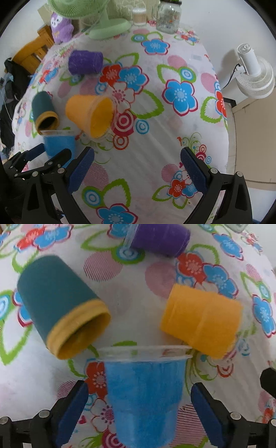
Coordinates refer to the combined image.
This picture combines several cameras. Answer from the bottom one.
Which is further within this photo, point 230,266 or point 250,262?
point 250,262

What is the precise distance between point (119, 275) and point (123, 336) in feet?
0.274

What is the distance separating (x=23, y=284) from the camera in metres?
0.124

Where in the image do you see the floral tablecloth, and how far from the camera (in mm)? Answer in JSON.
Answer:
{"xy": [48, 382], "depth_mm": 145}

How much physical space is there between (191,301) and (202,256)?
16.2 cm

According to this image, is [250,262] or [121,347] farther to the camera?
[250,262]

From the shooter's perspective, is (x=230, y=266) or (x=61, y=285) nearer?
(x=61, y=285)

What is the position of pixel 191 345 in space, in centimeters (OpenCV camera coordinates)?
(5.2, 0.9, 14.6)

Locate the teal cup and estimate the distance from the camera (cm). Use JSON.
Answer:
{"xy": [60, 306], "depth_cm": 11.2}

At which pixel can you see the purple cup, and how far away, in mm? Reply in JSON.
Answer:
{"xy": [157, 232], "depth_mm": 165}

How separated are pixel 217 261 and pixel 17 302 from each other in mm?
331

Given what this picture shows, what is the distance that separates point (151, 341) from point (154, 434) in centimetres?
10.0

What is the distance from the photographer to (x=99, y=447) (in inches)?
5.21

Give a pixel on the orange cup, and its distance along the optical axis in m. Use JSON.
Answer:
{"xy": [200, 318], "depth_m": 0.129}

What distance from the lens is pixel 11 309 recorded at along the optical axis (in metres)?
0.160

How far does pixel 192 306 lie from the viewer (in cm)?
13.1

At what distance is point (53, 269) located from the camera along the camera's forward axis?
0.413 ft

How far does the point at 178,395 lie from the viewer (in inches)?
4.38

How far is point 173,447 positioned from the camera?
14.2 cm

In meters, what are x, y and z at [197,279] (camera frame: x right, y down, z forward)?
(0.089, -0.086, 0.212)

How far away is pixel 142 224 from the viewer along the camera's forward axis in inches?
6.07
